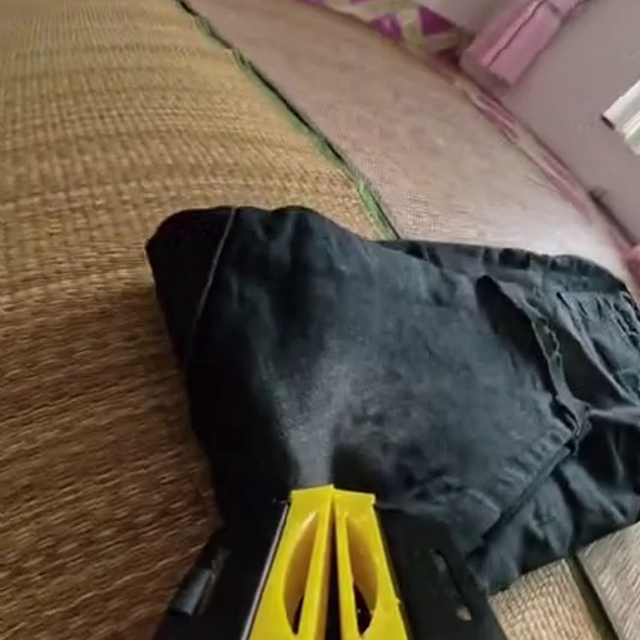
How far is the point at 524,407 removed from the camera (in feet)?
1.04

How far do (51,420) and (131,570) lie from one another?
8.4cm

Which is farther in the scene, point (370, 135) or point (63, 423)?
point (370, 135)

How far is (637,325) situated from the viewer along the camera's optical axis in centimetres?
60.9

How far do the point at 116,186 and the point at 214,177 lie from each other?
0.08 m

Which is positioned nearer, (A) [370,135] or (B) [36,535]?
(B) [36,535]

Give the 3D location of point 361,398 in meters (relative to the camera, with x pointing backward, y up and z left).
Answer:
(-0.222, -0.041, -0.022)

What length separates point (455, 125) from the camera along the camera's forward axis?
0.98 metres

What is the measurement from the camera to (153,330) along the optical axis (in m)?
0.24

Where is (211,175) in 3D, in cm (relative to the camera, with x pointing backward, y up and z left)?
(-36.1, 12.8, 9.0)

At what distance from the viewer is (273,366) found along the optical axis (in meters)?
0.20

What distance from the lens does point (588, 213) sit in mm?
1304

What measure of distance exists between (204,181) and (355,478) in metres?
0.28

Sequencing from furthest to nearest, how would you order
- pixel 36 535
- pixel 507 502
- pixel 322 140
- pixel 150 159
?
pixel 322 140
pixel 150 159
pixel 507 502
pixel 36 535

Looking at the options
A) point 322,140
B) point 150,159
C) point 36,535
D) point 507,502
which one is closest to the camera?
point 36,535

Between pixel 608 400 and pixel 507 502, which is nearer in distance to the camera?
pixel 507 502

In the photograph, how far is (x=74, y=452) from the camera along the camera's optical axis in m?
0.17

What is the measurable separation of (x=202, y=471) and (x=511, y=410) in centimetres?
23.6

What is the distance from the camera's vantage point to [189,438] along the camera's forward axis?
0.20m

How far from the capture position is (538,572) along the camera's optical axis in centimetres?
24.3

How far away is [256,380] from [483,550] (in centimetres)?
16.1

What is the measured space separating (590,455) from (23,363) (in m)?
0.45

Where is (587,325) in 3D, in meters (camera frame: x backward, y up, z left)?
(-0.522, 0.019, -0.362)
